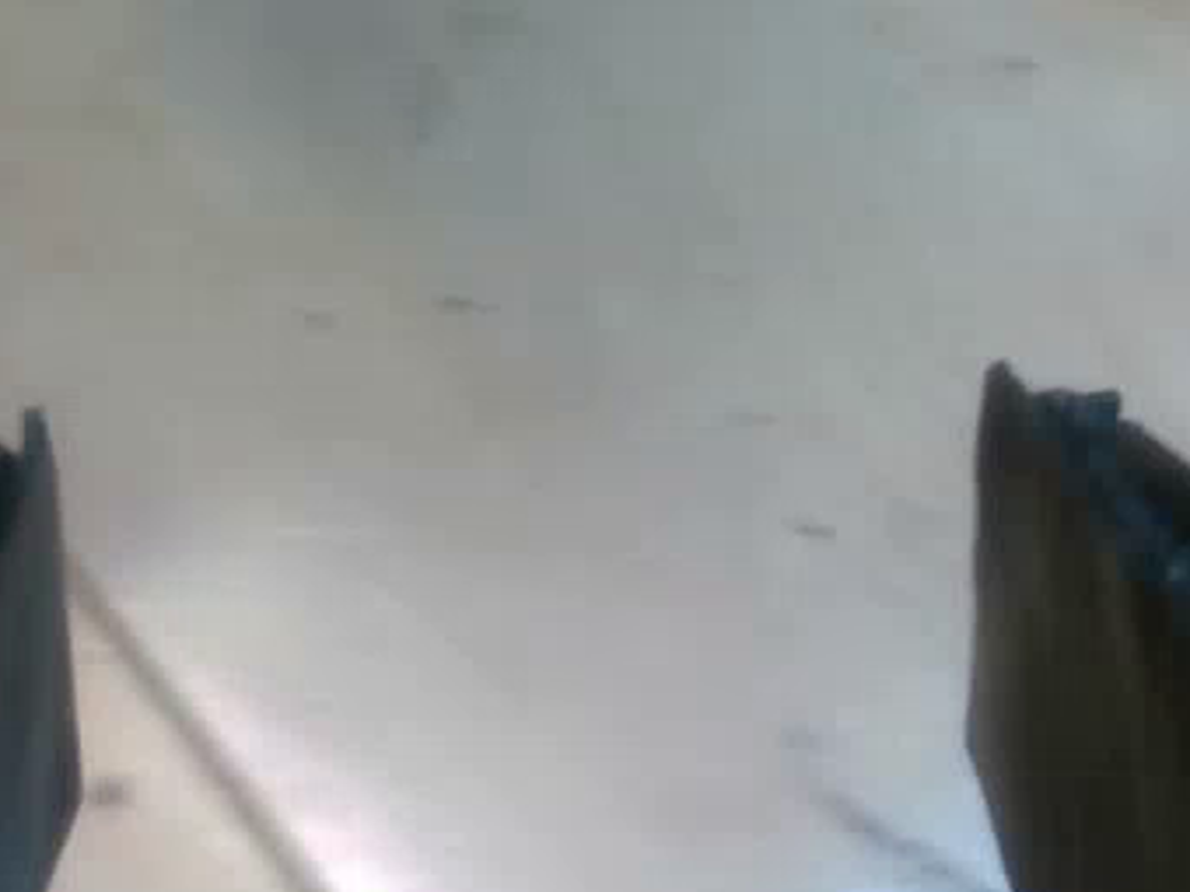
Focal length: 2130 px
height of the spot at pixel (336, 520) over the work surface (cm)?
0.0 cm
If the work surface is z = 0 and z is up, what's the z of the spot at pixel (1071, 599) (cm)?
21.7 cm
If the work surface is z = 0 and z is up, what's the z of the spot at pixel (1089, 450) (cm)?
22.0 cm
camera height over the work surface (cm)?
32.7 cm
